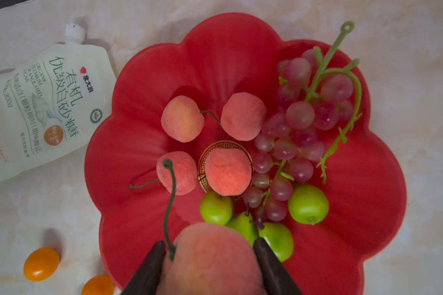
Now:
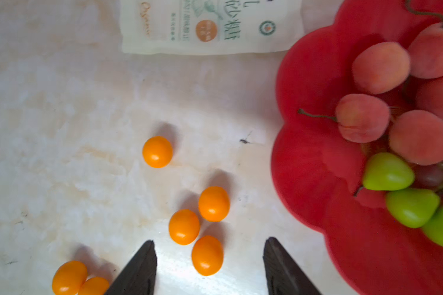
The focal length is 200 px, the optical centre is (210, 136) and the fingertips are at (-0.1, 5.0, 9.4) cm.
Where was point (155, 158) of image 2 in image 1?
[36, 273]
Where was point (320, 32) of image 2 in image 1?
[107, 122]
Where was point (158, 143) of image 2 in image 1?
[37, 257]
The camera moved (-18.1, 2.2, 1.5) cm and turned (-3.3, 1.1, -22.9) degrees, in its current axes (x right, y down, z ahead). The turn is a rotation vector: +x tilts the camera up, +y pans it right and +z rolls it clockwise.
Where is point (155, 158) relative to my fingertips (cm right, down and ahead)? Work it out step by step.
In image 1: (36, 273)
Lens distortion: small
Corrected for the turn = (36, 273) rotated by (3.3, -1.1, 22.9) degrees = (-3, 182)
Parallax in x = -3 - 155 = -158 px
Pixels from centre = -3 - 210 = -213 px
Depth = (focal length * move right - pixels from centre * move ahead) / parallax = (200 * (-18.1) - (-213) * 1.5) / (-158) = (-3620 - (-319.5)) / (-158) = -3300.5 / (-158) = 20.9 cm
Right of the camera ≈ -5.8 cm
Down from the camera ≈ 2.1 cm
From the fingertips = (right, down, depth) - fingertips = (-5.8, 2.1, 20.9) - (-0.1, 5.0, 9.4) = (-5.7, -2.9, 11.5) cm
Between the fingers? no
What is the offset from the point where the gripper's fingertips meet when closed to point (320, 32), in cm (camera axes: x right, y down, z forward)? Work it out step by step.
In image 1: (107, 122)
Lens distortion: small
Corrected for the turn = (107, 122) rotated by (3.3, -1.1, 22.9) degrees = (117, 70)
Parallax in x = 117 - 320 = -203 px
Pixels from centre = 117 - 210 = -93 px
Depth = (focal length * move right - pixels from centre * move ahead) / parallax = (200 * (-18.1) - (-93) * 1.5) / (-203) = (-3620 - (-139.5)) / (-203) = -3480.5 / (-203) = 17.1 cm
Right of the camera ≈ 9.4 cm
Down from the camera ≈ -8.3 cm
From the fingertips = (right, down, depth) - fingertips = (9.4, -8.3, 17.1) - (-0.1, 5.0, 9.4) = (9.5, -13.3, 7.7) cm
Between the fingers? no
